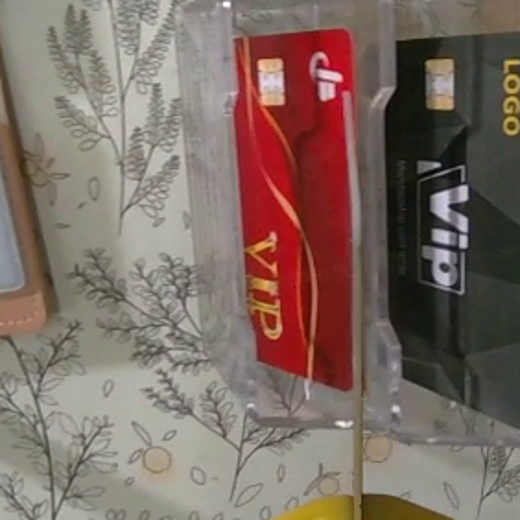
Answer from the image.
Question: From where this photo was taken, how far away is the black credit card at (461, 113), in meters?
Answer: 0.15 meters.

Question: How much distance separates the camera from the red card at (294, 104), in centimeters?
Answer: 17 centimeters.

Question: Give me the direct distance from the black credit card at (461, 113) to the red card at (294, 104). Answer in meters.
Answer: 0.04 meters.

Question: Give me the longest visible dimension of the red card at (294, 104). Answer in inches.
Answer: 3 inches.

